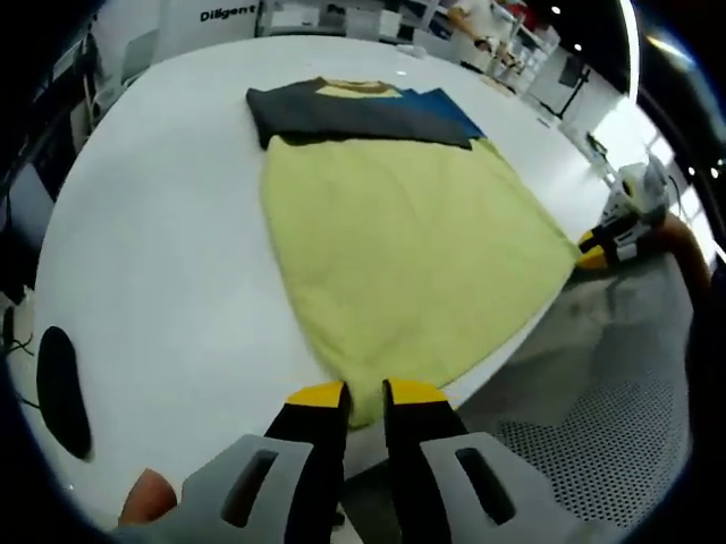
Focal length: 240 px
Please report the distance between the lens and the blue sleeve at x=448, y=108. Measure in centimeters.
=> 34 cm, roughly.
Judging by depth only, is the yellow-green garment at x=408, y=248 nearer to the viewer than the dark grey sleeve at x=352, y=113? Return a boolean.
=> true
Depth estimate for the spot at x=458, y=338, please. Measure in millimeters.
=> It's 154 mm away.
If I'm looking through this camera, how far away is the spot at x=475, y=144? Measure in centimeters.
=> 31 cm.
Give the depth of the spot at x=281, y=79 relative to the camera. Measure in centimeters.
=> 29 cm, roughly.
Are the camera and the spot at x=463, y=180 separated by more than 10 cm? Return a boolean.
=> true
